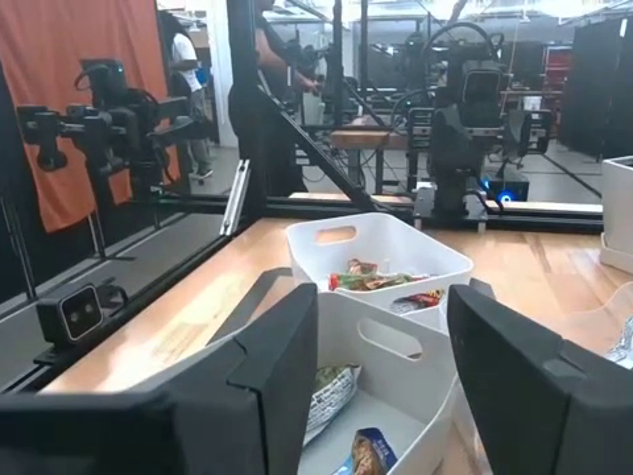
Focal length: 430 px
distance the point at (340, 433) to the point at (410, 203) (centimeters) ... 57
nearer item, the point at (133, 248) vs the point at (15, 50) ... point at (15, 50)
the point at (326, 205) distance to camera (centimeters) ... 83
the point at (410, 203) depth value (centimeters) ... 81
how much farther the point at (164, 323) is than the point at (340, 433) (centimeters) ... 18
